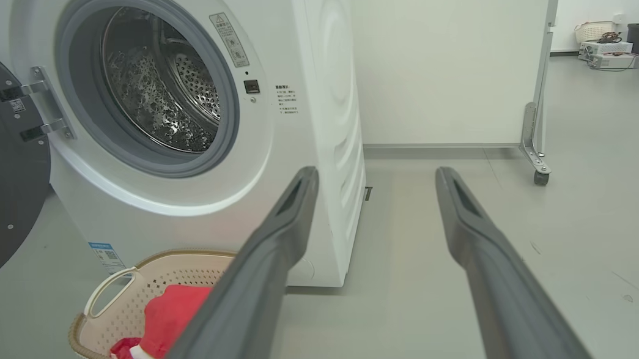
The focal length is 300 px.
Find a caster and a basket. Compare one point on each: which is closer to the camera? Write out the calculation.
Caster: pixel (540, 177), depth: about 97.1 cm
Basket: pixel (589, 31), depth: about 310.1 cm
Comparison: 97.1 < 310.1
Answer: caster
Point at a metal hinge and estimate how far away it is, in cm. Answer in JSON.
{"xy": [40, 88], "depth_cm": 50.6}
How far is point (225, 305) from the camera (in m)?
0.06
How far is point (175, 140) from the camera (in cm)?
70.6
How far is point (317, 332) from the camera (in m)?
0.60
